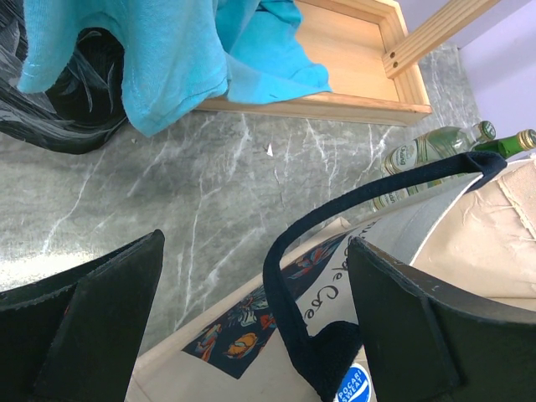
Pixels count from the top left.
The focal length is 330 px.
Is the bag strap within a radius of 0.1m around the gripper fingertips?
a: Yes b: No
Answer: a
